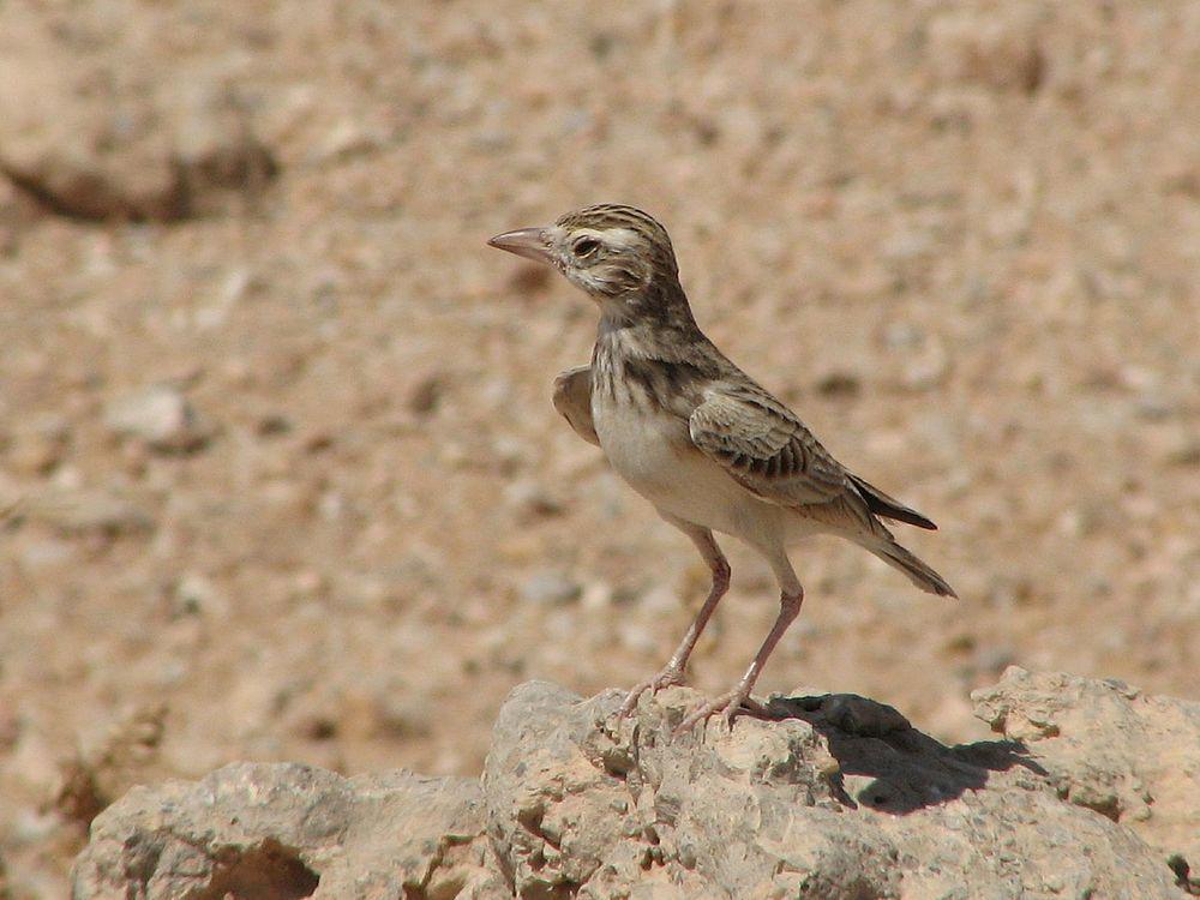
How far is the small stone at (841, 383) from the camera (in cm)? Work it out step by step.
Endpoints: (816, 384), (861, 384)
Actual size ≈ 31.9 cm
Apparent size = 861 - 816 = 45 px
Focal length ≈ 1640 px
Distance = focal length · actual size / apparent size = 1640 · 31.9 / 45 = 1162.6 cm
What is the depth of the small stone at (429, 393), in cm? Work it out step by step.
Endpoints: (437, 374), (419, 416)
Actual size ≈ 31.8 cm
Apparent size = √((437 - 419)² + (416 - 374)²) = 46 px
Distance = focal length · actual size / apparent size = 1640 · 31.8 / 46 = 1133.7 cm
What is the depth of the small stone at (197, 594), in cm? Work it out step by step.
Endpoints: (173, 597), (225, 597)
Actual size ≈ 31.0 cm
Apparent size = 225 - 173 = 52 px
Distance = focal length · actual size / apparent size = 1640 · 31.0 / 52 = 977.7 cm
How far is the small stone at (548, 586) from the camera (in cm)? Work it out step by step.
Endpoints: (521, 588), (582, 588)
Actual size ≈ 37.2 cm
Apparent size = 582 - 521 = 61 px
Distance = focal length · actual size / apparent size = 1640 · 37.2 / 61 = 1000.1 cm
